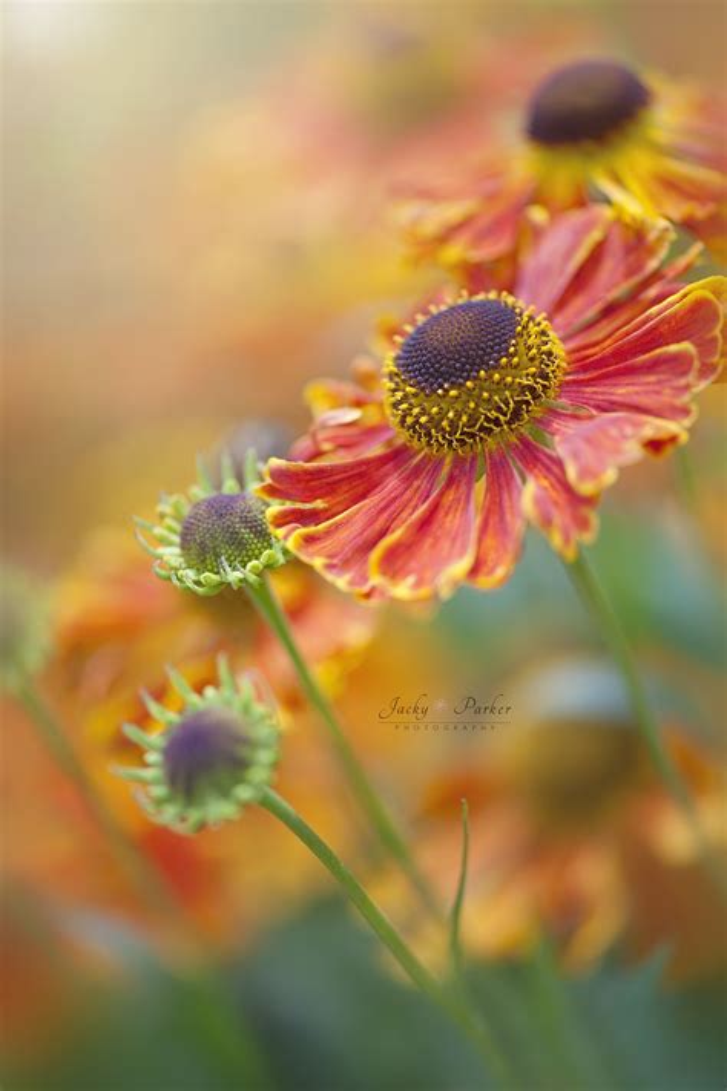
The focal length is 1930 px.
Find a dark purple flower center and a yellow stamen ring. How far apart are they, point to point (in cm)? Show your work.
Dark purple flower center: at (585, 103), depth ≈ 24.9 cm
Yellow stamen ring: at (471, 373), depth ≈ 19.9 cm
Offset across the image ≈ 4.3 cm
Depth offset = 24.9 - 19.9 = 5.0 cm
Straight-line distance = √(offset across the image² + depth offset²) = √(4.3² + 5.0²) = 6.6 cm
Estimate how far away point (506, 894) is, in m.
0.257
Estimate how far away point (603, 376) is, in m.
0.198
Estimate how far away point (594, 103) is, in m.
0.249
